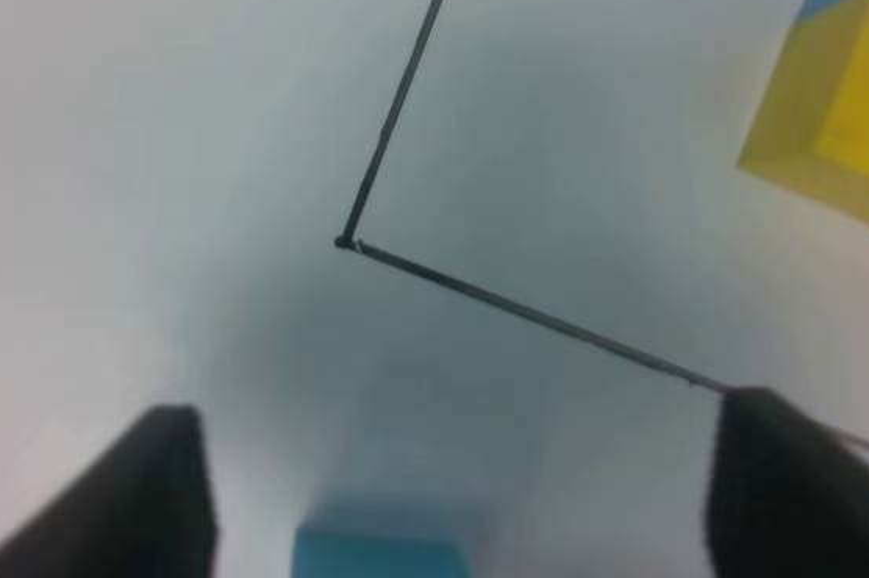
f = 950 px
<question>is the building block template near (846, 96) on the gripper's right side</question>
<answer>yes</answer>
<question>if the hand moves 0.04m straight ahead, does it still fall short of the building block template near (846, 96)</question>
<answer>yes</answer>
